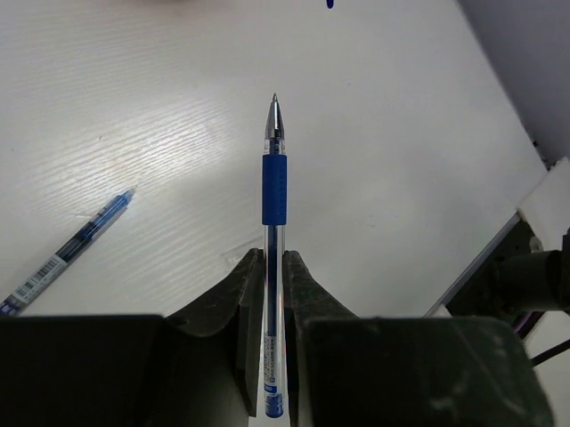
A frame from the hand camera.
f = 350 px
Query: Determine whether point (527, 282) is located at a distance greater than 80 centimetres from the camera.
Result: No.
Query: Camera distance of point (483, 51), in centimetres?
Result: 51.6 centimetres.
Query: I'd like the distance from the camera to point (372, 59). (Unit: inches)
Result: 15.5 inches.
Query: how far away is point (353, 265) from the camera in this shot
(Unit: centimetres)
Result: 31.4 centimetres.
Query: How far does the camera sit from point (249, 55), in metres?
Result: 0.316 metres.
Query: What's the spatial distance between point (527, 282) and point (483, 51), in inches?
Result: 14.1 inches.
